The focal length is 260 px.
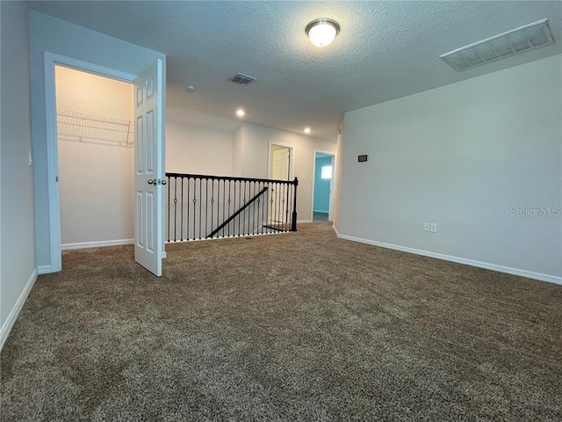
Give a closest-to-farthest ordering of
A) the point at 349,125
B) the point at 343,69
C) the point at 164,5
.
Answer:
the point at 164,5, the point at 343,69, the point at 349,125

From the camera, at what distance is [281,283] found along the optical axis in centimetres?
236

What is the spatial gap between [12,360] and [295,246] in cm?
308

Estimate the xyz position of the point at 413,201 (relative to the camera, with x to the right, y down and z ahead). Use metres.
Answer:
(1.95, -0.14, 3.79)

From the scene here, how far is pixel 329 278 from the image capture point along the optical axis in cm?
255

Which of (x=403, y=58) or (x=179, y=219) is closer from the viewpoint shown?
(x=403, y=58)

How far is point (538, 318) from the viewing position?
6.08ft

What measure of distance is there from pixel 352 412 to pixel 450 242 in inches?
123

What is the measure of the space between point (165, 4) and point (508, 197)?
3.93 meters

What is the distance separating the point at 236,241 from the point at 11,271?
276 centimetres

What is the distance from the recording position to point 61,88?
127 inches

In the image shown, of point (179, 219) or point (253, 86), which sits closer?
point (253, 86)

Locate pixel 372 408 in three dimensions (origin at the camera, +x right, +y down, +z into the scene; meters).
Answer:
(0.37, 0.79, 1.03)

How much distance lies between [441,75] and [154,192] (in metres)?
3.54

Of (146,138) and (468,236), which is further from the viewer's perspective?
(468,236)

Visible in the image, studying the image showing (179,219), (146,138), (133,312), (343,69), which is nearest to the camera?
(133,312)

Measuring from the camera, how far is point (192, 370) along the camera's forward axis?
3.95 feet

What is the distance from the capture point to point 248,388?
111 centimetres

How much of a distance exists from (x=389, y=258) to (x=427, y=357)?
2.17 meters

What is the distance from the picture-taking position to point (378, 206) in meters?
4.21

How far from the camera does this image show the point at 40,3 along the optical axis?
2125 millimetres

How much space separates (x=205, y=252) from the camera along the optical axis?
3.36 meters

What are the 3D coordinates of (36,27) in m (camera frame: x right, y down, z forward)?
(-2.17, -1.63, 2.28)
